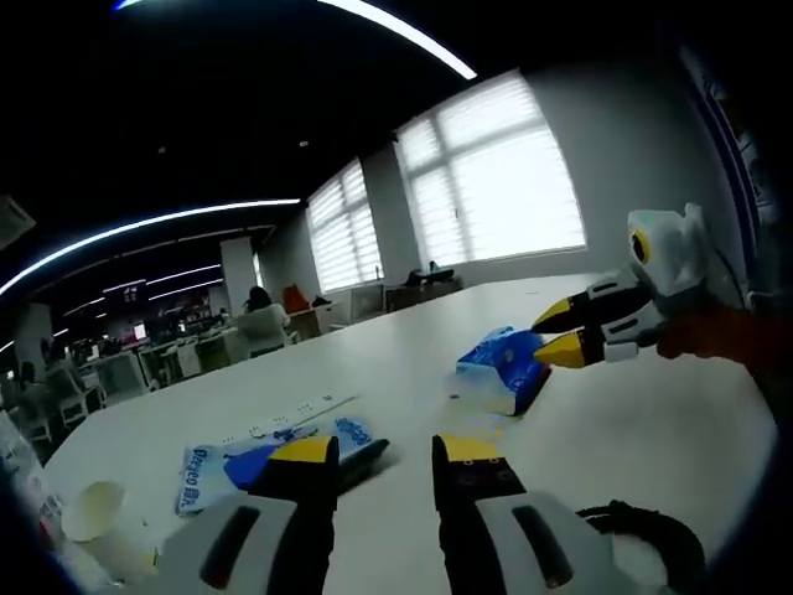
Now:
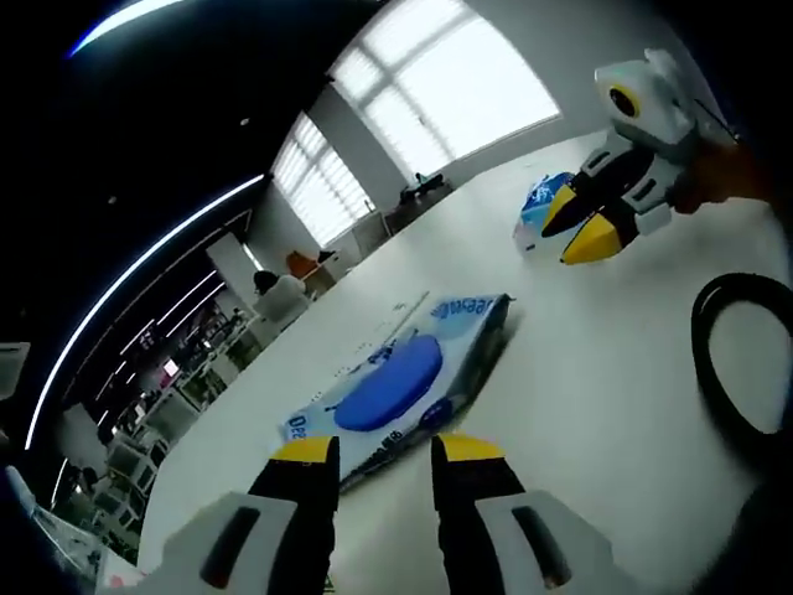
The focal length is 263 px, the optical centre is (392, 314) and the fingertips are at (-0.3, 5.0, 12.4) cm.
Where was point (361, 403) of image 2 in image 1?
[249, 465]
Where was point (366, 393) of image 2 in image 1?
[257, 458]
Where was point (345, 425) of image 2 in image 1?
[232, 478]
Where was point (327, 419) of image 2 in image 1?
[221, 465]
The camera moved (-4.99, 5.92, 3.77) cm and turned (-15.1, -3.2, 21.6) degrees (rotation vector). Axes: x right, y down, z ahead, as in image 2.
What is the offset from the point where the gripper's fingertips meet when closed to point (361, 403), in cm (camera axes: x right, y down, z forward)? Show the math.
Match in image 1: (249, 465)
Lens distortion: too large to triangulate
Depth by eye ≈ 20.2 cm
Right of the camera ≈ -2.5 cm
Down from the camera ≈ 7.1 cm
Offset = (right, down, depth) - fingertips = (-2.5, 7.1, 20.2) - (-0.3, 5.0, 12.4) = (-2.2, 2.1, 7.8) cm
Between the fingers? no
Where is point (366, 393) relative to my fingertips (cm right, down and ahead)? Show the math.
Match in image 1: (257, 458)
Lens distortion: too large to triangulate
Depth by eye ≈ 21.2 cm
Right of the camera ≈ -2.2 cm
Down from the camera ≈ 6.6 cm
Offset = (right, down, depth) - fingertips = (-2.2, 6.6, 21.2) - (-0.3, 5.0, 12.4) = (-1.9, 1.6, 8.8) cm
Between the fingers? no
